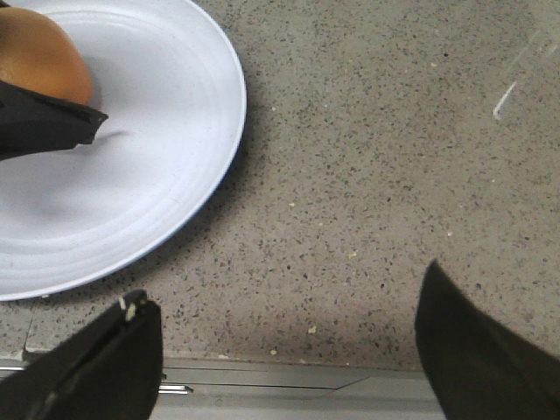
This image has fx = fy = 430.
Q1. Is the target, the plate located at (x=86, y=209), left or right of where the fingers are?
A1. Left.

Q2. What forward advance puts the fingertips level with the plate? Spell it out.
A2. Thirteen centimetres.

